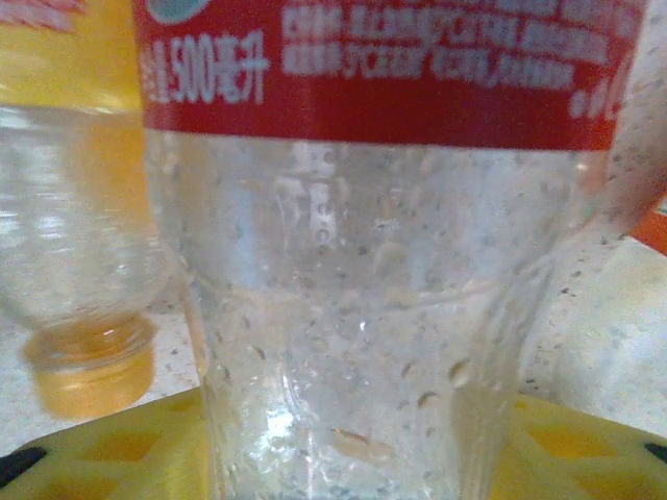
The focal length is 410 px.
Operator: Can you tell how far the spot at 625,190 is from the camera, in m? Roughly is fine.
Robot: 0.11 m
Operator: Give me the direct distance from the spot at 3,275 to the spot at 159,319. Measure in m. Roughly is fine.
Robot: 0.06 m
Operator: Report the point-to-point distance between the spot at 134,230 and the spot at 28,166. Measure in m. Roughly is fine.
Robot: 0.04 m
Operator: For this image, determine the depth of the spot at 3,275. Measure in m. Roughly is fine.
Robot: 0.15 m
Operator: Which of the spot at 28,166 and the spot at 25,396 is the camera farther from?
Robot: The spot at 25,396
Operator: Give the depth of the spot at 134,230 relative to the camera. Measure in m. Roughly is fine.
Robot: 0.13 m
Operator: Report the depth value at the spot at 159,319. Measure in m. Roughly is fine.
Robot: 0.14 m
